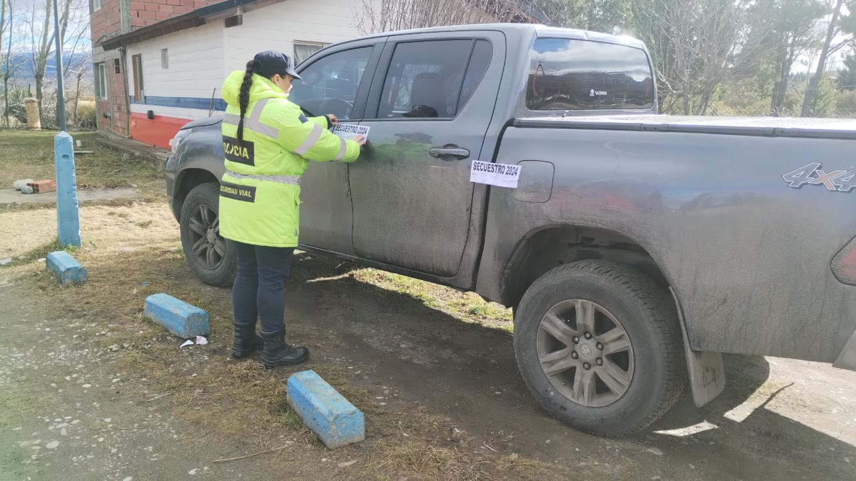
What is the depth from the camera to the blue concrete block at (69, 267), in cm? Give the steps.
Edges: (48, 253), (82, 283)
True span across the view ≈ 39.0 cm
Span in pixels = √((82 − 48)² + (283 − 253)²) = 45 px
Focal length ≈ 620 px
Distance from the camera = focal length × true span ÷ span in pixels = 620 × 39.0 ÷ 45 = 537.3 cm
